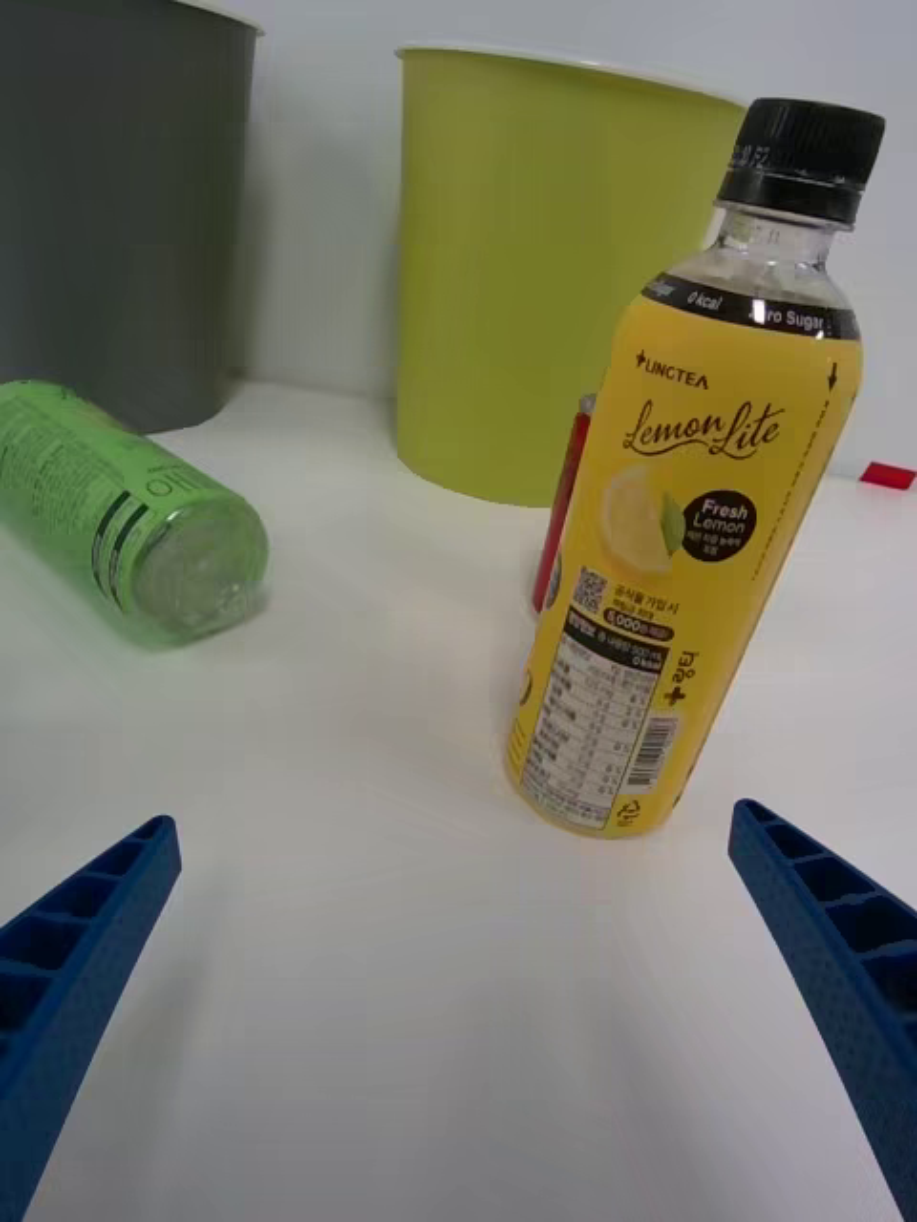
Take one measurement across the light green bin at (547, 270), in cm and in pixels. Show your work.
Physical span ≈ 22.5 cm
Edges: (511, 502), (573, 65)
Apparent span = √((573 - 511)² + (502 - 65)²) = 441 px
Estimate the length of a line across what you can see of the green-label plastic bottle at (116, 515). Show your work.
Physical span ≈ 6.3 cm
Edges: (76, 582), (159, 447)
Apparent span = √((159 - 76)² + (582 - 447)²) = 158 px
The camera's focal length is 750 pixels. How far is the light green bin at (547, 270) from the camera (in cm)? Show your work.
Depth = focal length × physical span / apparent span = 750 × 22.5 / 441 = 38.3 cm
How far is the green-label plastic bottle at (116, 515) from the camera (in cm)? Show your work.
Depth = focal length × physical span / apparent span = 750 × 6.3 / 158 = 29.9 cm
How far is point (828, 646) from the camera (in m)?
0.383
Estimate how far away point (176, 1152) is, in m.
0.157
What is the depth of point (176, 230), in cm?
42.5
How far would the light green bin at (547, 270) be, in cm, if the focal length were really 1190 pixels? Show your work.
Depth = focal length × physical span / apparent span = 1190 × 22.5 / 441 = 60.7 cm
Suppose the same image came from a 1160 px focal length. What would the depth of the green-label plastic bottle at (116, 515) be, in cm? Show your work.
Depth = focal length × physical span / apparent span = 1160 × 6.3 / 158 = 46.3 cm
